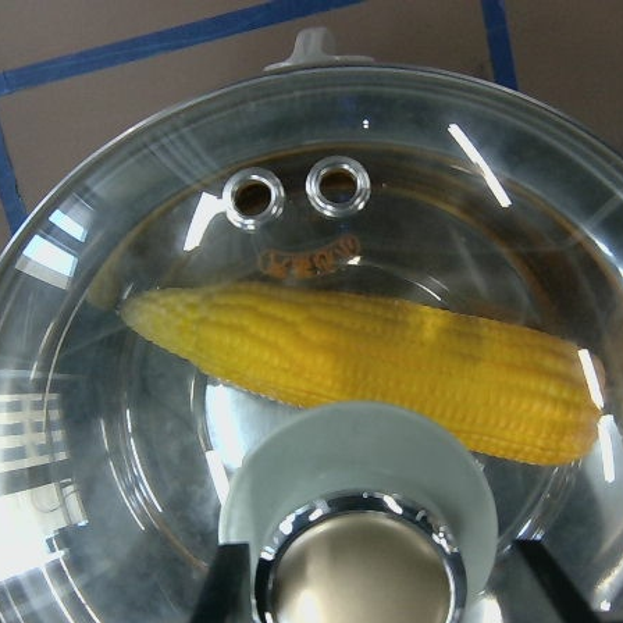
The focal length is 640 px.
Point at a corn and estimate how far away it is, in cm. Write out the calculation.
Pixel: (504, 385)
Edge pixels: (123, 307), (599, 411)
Apparent size = √((599 − 123)² + (411 − 307)²) = 487 px
True size ≈ 17.0 cm
Distance from the camera = focal length × true size ÷ apparent size = 640 × 17.0 ÷ 487 = 22.3 cm
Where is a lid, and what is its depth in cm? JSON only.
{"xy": [412, 239], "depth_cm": 24.7}
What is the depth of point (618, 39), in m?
0.295
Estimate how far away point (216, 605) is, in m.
0.123
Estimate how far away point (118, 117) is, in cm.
30.2
